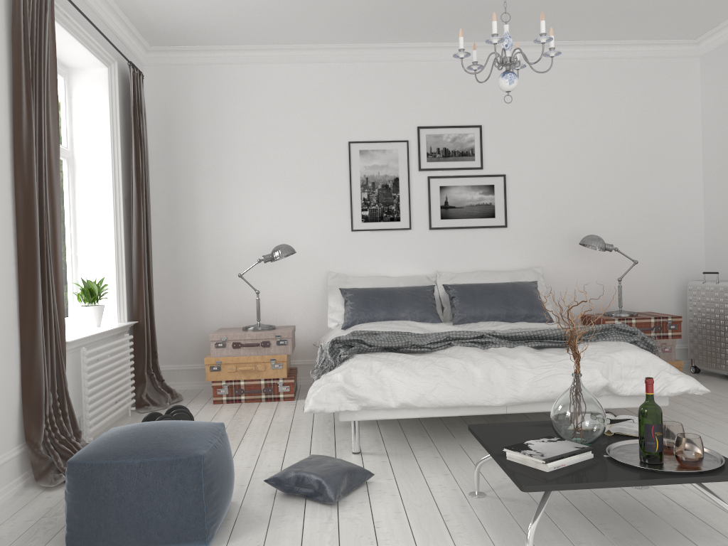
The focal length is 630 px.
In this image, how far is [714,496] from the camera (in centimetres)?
220

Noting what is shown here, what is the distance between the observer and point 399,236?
5739 millimetres

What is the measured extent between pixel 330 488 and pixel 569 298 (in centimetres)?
374

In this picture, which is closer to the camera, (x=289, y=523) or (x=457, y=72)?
(x=289, y=523)

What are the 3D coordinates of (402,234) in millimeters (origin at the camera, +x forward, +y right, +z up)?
(5741, 346, 353)

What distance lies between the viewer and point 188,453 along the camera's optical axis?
2385mm

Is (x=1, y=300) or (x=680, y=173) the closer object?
(x=1, y=300)

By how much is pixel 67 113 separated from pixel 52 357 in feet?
7.16

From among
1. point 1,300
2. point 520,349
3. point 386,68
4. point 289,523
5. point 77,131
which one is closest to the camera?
point 289,523

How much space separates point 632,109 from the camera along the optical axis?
230 inches

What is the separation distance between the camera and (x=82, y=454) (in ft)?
7.85

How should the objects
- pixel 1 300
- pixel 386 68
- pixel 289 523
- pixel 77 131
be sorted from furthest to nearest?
1. pixel 386 68
2. pixel 77 131
3. pixel 1 300
4. pixel 289 523

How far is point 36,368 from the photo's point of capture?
127 inches

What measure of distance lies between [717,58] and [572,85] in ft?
4.12

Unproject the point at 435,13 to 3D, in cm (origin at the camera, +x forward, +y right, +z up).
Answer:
(498, 56, 205)

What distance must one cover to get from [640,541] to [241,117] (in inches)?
181

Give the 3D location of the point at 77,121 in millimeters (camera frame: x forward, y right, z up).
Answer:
(4759, -2165, 1146)

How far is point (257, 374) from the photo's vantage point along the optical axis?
4972 millimetres

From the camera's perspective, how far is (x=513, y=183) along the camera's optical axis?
579cm

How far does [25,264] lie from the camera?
10.5 feet

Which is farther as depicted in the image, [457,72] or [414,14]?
[457,72]

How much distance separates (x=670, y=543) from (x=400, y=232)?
377cm

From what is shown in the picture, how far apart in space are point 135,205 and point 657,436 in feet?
13.3
